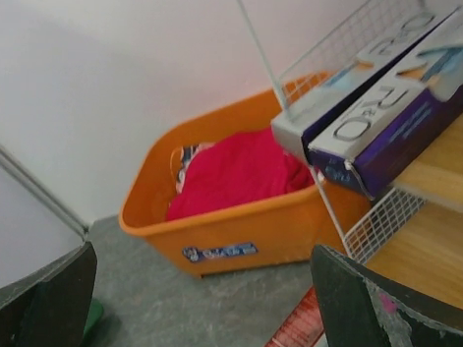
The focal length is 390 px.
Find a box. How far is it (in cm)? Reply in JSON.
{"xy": [374, 141], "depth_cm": 26.7}
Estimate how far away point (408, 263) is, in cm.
48.6
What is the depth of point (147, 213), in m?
0.693
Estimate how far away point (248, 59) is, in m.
0.635
